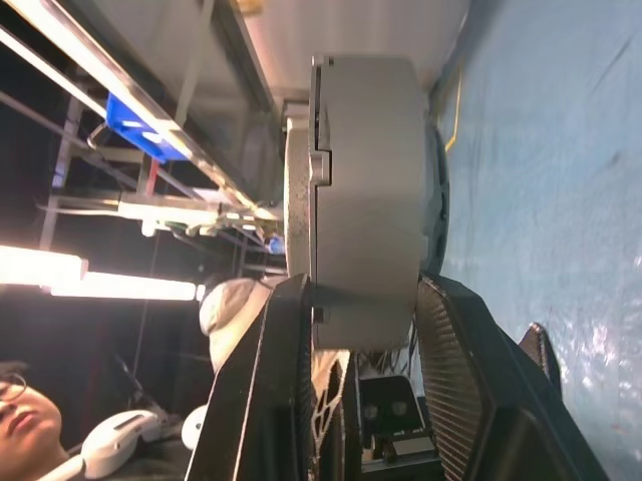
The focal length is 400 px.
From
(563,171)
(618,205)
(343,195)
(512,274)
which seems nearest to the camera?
(343,195)

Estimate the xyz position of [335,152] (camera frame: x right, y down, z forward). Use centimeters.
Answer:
(0.5, -2.1, 9.2)

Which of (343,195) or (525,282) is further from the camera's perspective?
(525,282)

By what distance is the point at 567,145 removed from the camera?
306mm

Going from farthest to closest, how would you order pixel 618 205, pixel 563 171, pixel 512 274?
pixel 512 274 → pixel 563 171 → pixel 618 205

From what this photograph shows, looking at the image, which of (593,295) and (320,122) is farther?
(593,295)

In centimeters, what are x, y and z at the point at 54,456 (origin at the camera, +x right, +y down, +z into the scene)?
(-43.7, 35.8, 65.6)

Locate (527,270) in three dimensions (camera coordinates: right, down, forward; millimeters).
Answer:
(188, 24, 350)

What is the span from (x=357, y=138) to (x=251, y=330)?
0.163 ft

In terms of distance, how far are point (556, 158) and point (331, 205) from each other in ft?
1.01

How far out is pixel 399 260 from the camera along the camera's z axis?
9.2 centimetres

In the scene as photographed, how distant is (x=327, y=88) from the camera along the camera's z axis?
97mm

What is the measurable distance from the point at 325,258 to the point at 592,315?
0.23 metres

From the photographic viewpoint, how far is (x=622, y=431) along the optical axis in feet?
0.68

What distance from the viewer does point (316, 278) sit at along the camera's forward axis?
0.310 ft

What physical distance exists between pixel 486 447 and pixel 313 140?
69 mm

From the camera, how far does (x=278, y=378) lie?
2.51 inches

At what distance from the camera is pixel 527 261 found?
352mm

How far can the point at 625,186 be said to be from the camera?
0.23 m

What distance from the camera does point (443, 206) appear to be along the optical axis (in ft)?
0.35

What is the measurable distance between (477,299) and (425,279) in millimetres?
15
